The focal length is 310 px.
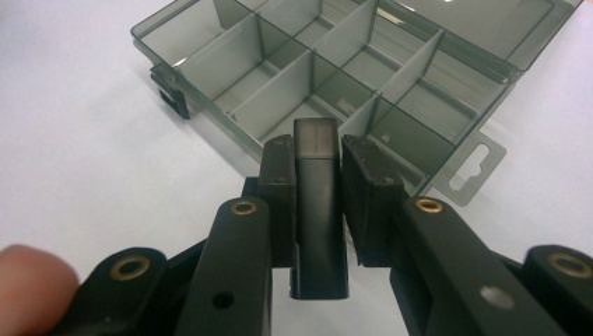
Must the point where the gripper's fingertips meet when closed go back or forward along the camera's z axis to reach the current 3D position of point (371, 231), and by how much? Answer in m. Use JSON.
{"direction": "back", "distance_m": 0.033}

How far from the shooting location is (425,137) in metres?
0.156

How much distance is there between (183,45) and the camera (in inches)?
8.71

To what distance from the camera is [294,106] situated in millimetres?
205

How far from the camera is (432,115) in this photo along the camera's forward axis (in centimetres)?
20.1

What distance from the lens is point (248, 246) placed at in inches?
2.40

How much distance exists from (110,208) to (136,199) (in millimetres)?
16

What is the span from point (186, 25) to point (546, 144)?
0.823 ft

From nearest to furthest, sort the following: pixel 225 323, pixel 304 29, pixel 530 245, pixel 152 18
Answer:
pixel 225 323 < pixel 530 245 < pixel 152 18 < pixel 304 29

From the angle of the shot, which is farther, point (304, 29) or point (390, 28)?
point (304, 29)

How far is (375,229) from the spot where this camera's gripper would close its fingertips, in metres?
0.037

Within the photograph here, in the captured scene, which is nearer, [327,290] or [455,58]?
[327,290]

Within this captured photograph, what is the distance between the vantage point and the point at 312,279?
0.299 ft

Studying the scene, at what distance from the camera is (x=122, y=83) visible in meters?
0.226

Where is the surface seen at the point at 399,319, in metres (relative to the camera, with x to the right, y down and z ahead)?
(0.052, 0.077, 0.153)

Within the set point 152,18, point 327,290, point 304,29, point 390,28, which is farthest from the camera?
point 304,29

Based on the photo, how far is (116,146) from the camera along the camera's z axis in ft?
0.665

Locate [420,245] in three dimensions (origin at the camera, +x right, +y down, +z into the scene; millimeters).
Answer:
(25, 16, 62)

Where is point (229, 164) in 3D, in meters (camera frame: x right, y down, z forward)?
(-0.042, -0.002, 0.193)

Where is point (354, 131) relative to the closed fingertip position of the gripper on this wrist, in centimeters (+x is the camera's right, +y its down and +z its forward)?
(2.4, -2.7, 5.8)

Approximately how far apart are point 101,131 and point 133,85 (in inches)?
1.65

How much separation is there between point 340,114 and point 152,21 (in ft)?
0.446

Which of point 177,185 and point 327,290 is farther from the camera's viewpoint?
point 177,185

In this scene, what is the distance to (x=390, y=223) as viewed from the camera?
0.254 feet

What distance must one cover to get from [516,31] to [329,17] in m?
0.138

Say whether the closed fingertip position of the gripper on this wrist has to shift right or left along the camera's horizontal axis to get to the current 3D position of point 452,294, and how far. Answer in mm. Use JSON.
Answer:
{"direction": "right", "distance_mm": 17}
